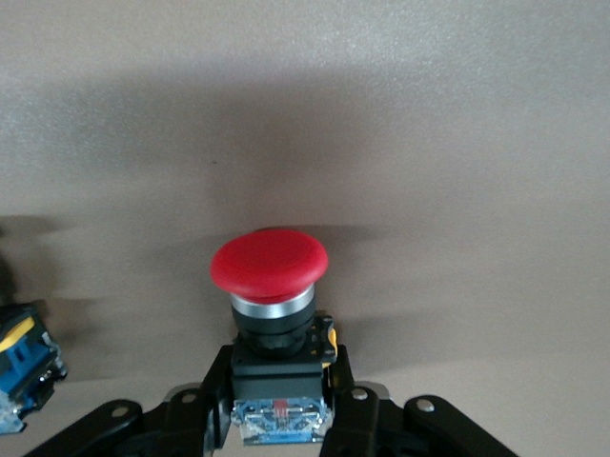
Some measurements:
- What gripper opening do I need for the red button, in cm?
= 3.9
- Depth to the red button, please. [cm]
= 12.0
